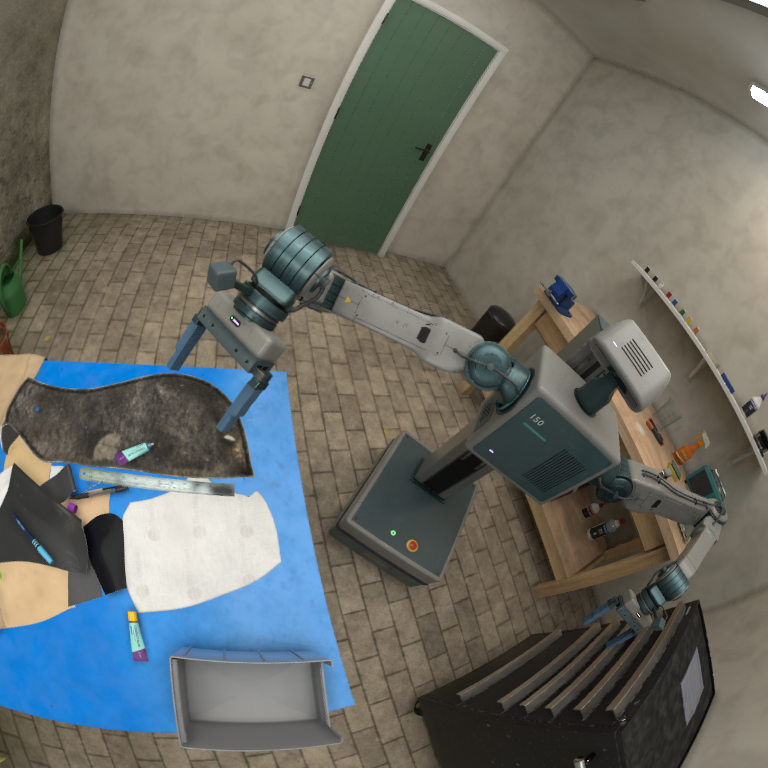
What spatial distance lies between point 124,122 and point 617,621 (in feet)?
12.127

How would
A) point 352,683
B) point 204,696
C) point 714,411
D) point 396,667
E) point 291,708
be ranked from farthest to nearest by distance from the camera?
point 714,411
point 396,667
point 352,683
point 291,708
point 204,696

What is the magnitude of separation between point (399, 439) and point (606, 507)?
1.461 meters

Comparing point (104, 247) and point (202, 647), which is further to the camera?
point (104, 247)

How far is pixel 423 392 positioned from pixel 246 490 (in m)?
1.534

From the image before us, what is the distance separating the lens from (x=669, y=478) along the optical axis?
1.120 metres

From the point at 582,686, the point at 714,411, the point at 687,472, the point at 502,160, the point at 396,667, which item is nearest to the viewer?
the point at 582,686

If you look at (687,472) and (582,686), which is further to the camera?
(687,472)

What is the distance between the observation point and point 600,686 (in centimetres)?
47.5

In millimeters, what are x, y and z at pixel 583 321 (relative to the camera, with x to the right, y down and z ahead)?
(1104, -346, 1623)

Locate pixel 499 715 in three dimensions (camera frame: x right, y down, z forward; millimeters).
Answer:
(328, 942, 586)

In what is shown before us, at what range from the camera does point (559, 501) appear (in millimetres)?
1640

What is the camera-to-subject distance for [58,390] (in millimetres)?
487

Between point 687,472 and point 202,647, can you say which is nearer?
point 202,647

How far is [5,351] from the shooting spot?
2.737 ft

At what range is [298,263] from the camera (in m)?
0.351

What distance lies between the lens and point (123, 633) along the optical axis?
1.078 feet

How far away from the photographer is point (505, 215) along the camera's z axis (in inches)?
99.04

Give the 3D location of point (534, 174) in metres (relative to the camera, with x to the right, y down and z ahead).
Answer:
(1.229, -1.711, 2.198)

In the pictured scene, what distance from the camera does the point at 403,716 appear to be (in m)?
0.895

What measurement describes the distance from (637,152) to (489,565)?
8.865 feet

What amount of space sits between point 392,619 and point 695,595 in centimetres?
172.8

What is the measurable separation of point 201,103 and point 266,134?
0.523 meters
